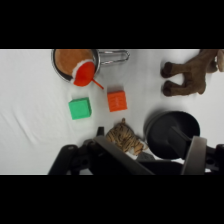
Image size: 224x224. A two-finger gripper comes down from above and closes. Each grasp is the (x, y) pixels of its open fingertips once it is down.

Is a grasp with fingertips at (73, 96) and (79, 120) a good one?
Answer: Yes

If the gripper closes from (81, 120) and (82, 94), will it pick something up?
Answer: Yes

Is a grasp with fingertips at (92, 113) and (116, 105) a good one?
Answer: No

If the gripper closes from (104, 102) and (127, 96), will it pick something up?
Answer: Yes

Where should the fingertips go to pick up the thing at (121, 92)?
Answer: [[104, 102], [127, 98]]

